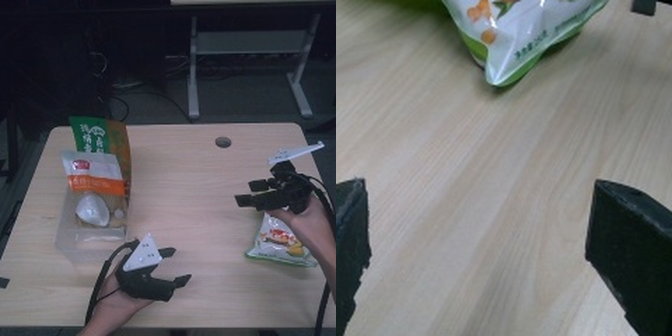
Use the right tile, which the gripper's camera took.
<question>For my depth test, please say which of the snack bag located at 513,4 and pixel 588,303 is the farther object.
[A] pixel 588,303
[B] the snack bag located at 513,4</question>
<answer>B</answer>
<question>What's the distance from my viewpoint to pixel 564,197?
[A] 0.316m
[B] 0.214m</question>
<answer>B</answer>
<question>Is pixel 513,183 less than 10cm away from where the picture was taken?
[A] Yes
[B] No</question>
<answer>B</answer>
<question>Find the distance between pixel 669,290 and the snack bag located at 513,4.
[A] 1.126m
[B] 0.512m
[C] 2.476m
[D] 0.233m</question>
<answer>D</answer>
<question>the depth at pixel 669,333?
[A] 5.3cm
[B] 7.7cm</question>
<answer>B</answer>
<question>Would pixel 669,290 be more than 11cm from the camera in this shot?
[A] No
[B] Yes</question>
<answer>A</answer>
